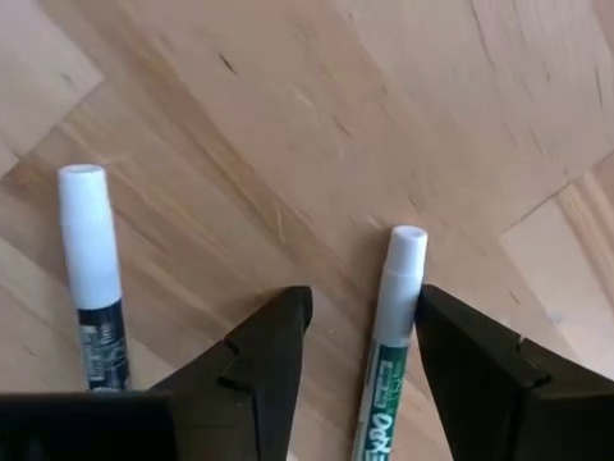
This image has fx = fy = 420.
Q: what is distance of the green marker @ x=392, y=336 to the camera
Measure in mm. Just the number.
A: 94
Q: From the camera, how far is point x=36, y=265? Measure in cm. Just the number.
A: 8.4
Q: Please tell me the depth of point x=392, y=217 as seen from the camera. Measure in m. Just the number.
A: 0.087
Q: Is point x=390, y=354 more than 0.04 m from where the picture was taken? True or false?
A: true
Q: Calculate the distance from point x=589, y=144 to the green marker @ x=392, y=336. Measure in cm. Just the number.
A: 5.8
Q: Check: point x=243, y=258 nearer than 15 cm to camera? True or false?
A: true
